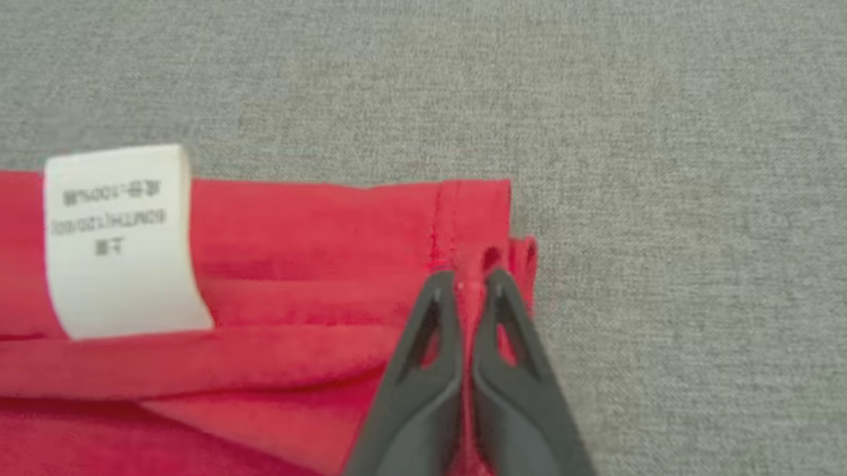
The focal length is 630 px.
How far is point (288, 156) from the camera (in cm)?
17.4
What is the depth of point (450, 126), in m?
0.177
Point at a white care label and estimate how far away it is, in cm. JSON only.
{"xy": [120, 244], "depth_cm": 10.1}
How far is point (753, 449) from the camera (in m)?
0.128
